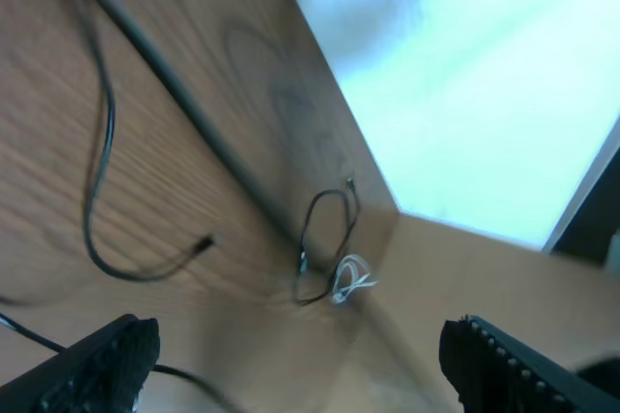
Q: Tell me how far the end effector's fingertips are from the wooden side board at pixel (14, 107).
A: 9.8 in
